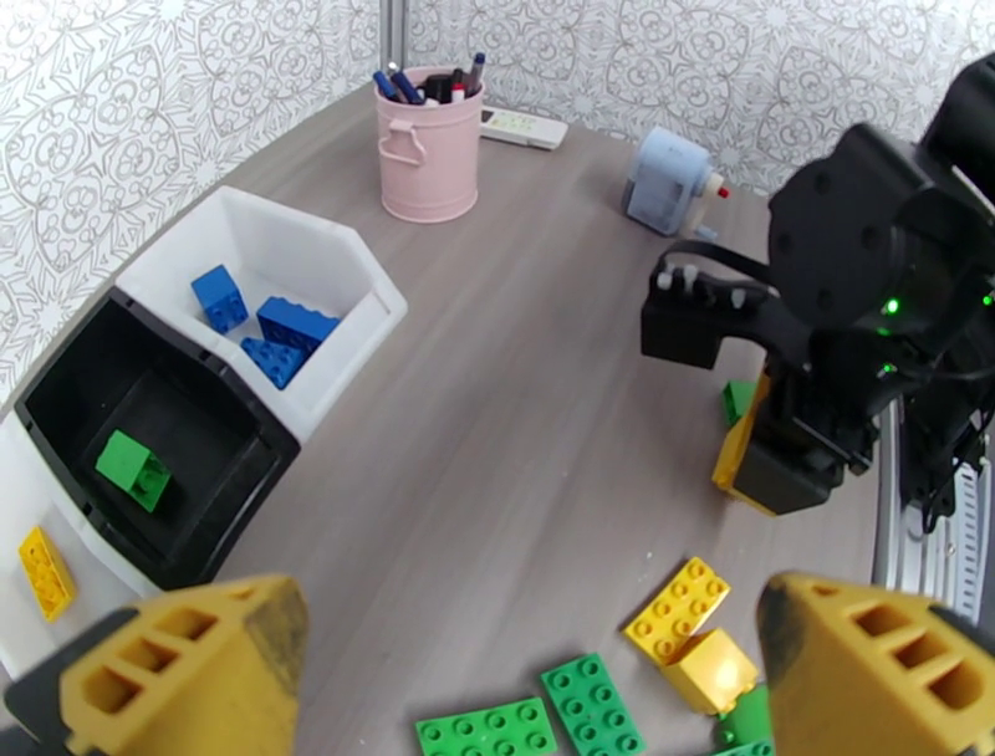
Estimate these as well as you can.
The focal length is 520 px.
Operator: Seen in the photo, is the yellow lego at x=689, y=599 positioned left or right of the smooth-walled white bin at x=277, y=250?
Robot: Right.
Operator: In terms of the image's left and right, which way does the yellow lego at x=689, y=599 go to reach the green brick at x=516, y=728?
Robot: Left.
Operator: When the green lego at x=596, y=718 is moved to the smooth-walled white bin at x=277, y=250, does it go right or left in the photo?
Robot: Left.
